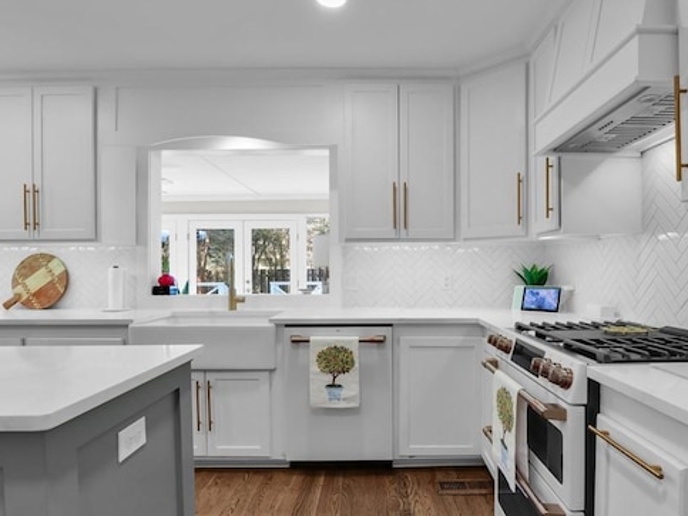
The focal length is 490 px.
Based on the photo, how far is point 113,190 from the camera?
3268mm

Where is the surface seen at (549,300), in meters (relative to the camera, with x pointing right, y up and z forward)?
(1.24, -0.25, 2.88)

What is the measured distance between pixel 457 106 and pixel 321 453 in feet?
7.47

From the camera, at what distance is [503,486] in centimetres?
207

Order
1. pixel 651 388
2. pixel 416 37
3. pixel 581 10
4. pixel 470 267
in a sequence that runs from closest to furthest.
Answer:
pixel 651 388, pixel 581 10, pixel 416 37, pixel 470 267

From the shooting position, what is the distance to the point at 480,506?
2.35m

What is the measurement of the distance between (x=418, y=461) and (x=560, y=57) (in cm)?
227

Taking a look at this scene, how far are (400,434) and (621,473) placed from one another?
1692 millimetres

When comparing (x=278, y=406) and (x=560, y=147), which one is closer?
(x=560, y=147)

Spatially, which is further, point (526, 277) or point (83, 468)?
point (526, 277)

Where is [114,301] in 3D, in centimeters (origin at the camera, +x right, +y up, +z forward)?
(-150, -29, 329)

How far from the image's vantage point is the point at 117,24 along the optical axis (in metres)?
2.67

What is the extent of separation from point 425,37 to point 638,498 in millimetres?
2405

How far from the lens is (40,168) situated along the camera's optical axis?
10.8ft

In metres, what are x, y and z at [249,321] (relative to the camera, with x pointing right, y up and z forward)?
(-0.59, -0.40, 3.11)

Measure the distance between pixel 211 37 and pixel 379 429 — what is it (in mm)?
2390

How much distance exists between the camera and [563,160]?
233cm

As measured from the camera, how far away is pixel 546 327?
6.62ft

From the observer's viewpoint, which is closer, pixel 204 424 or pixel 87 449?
pixel 87 449

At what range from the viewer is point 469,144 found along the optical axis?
3.01 m

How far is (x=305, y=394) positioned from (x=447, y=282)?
4.08 ft

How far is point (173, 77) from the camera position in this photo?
3253 millimetres

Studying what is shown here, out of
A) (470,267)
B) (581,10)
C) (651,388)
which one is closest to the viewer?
(651,388)
